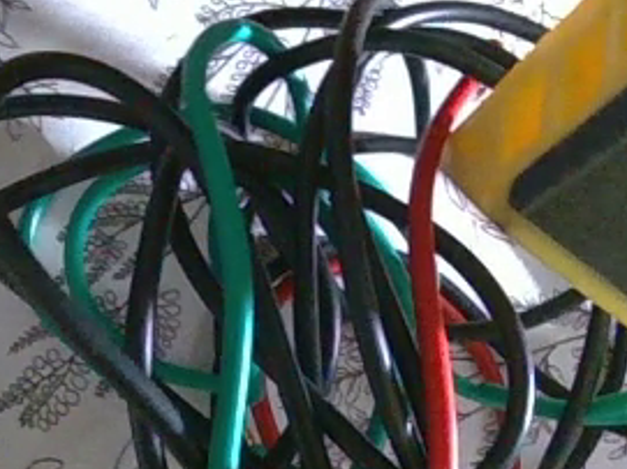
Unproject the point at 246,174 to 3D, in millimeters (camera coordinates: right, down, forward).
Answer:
(-9, -8, 118)

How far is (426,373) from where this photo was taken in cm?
10.5

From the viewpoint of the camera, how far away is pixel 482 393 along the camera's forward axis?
15.5 cm

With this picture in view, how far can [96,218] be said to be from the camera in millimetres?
145

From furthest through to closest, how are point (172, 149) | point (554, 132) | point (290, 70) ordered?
point (290, 70) → point (172, 149) → point (554, 132)

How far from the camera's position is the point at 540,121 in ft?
0.312

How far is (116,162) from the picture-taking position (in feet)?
0.414

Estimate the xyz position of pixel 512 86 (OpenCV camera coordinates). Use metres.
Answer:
(0.023, -0.017, 0.106)

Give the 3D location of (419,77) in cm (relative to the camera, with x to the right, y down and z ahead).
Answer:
(1.9, -2.8, 16.2)

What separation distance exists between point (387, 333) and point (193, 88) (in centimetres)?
3.8

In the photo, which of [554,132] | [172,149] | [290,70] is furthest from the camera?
[290,70]

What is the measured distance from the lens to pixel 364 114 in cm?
16.2

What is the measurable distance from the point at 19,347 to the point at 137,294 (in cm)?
4.0

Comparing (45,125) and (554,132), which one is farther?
(45,125)

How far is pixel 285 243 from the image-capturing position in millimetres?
118

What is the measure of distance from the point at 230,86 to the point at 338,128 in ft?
0.164

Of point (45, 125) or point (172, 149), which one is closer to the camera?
point (172, 149)

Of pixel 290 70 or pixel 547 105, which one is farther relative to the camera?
pixel 290 70

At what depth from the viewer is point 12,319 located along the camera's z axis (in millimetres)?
140

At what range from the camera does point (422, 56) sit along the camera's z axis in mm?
129

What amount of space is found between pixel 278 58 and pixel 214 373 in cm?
5.1

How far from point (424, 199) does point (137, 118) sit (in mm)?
39

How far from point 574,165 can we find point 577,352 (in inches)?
3.82
